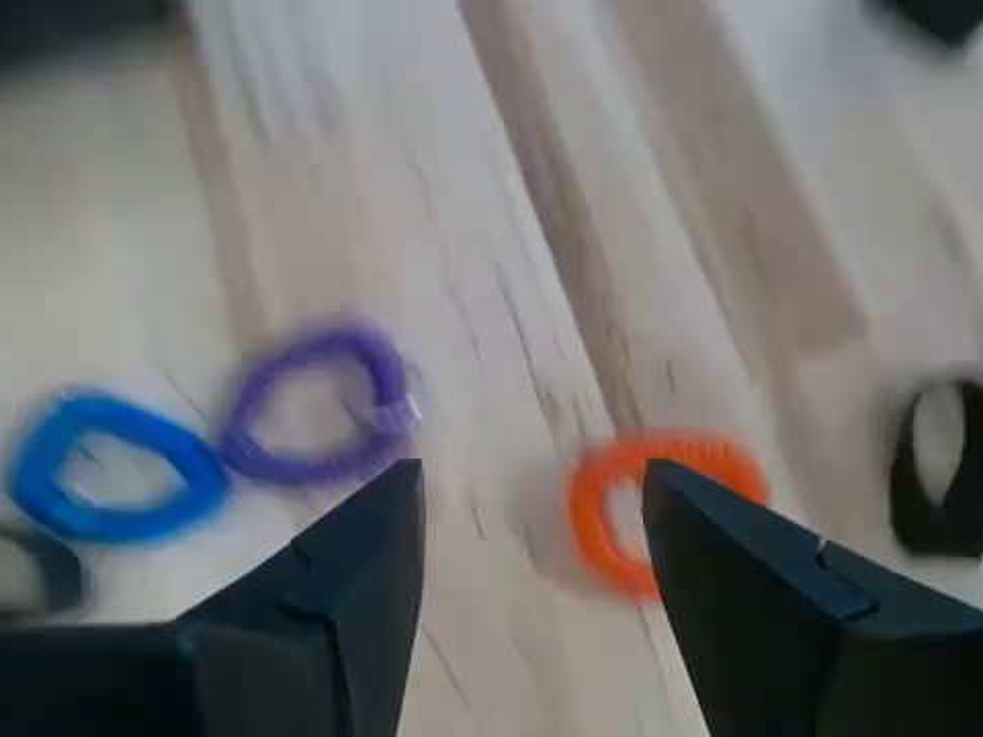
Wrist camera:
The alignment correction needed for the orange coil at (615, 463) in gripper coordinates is 3 cm right and 4 cm down.
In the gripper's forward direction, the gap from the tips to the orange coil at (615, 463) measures 7 cm.
